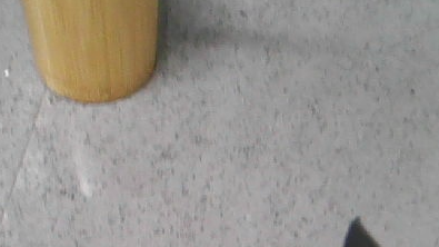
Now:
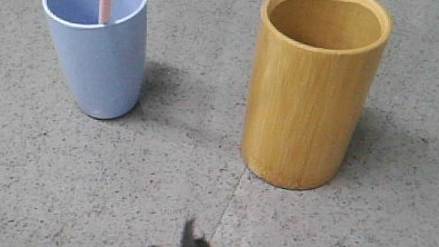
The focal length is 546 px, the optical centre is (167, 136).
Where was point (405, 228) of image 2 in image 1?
[233, 118]
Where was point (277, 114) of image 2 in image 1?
[52, 15]
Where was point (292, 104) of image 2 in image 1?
out of view
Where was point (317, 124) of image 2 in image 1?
[104, 18]
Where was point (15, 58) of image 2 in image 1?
out of view
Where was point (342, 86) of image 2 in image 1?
out of view
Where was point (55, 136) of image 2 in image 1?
out of view
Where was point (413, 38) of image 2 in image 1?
out of view
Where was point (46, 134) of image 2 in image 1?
out of view
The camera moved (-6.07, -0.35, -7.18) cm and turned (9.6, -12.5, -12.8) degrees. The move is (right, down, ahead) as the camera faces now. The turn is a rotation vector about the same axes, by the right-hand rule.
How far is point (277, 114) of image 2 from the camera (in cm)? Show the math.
Match in image 1: (52, 15)
Lens distortion: small
Without the rotation = (52, 15) rotated by (-9.6, 12.5, 12.8) degrees = (192, 101)
Shift in x = 192 − 277 = -85 px
Pixels from centre = 192 − 167 = 25 px
Depth = (focal length × move right − pixels from centre × move ahead) / shift = (546 × (-6.07) − 25 × (-7.18)) / (-85) = (-3314.22 − (-179.5)) / (-85) = -3134.72 / (-85) = 36.9 cm
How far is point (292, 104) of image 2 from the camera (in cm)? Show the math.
Match in image 1: out of view, so can't triangulate
Estimated depth ≈ 36.0 cm
